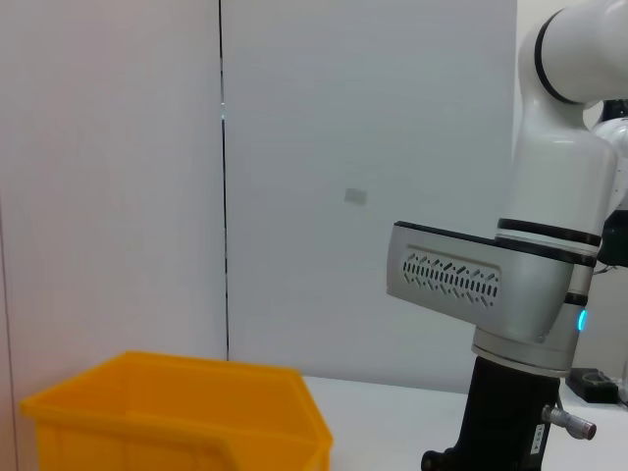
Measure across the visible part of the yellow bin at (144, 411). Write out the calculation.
Physical size ≈ 24.1 cm
Edge pixels: (23, 411), (318, 411)
Size in pixels = 318 - 23 = 295 px
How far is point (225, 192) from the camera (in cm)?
89.3
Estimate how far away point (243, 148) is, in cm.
87.7
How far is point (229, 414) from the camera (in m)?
0.56
